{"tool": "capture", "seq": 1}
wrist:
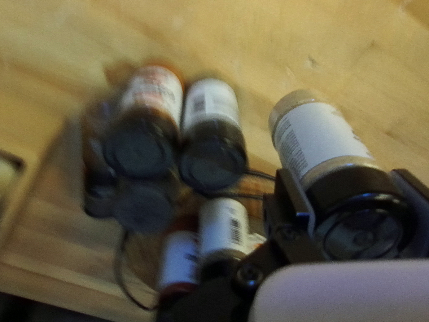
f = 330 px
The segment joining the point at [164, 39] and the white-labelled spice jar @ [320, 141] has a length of 16.0 centimeters.
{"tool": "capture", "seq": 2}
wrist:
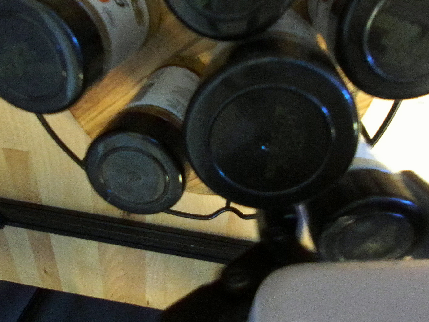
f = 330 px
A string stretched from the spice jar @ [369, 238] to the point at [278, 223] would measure 4.1 centimeters.
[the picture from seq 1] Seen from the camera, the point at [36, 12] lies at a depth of 24.3 centimeters.
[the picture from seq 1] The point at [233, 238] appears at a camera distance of 26.0 centimeters.
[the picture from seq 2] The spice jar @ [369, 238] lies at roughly 13.0 centimeters from the camera.
